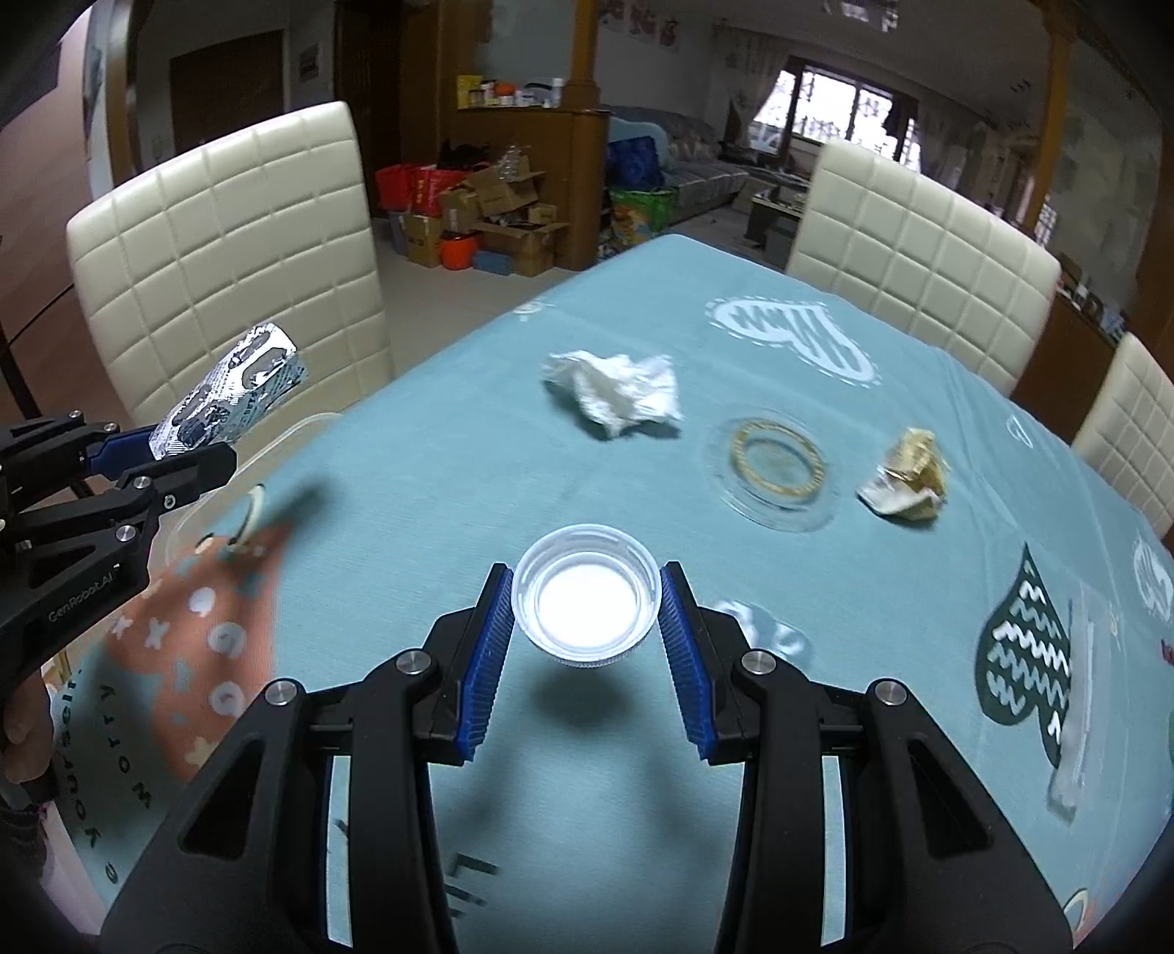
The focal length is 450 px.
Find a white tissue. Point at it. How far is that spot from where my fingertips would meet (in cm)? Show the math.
Where the fingertips would meet: at (589, 595), depth: about 12.9 cm
White tissue: at (621, 392), depth: about 24.1 cm
Ahead = object depth - fingertip depth = 24.1 - 12.9 = 11.2 cm
Right of the fingertips: about 1.8 cm
Down from the fingertips: about -7.9 cm
Straight-line distance = sqrt(ahead^2 + right^2 + down^2) = sqrt(11.2^2 + 1.8^2 + (-7.9)^2) = 13.8 cm
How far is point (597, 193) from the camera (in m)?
1.975
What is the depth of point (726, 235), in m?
2.938
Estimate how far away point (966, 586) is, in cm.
19.6
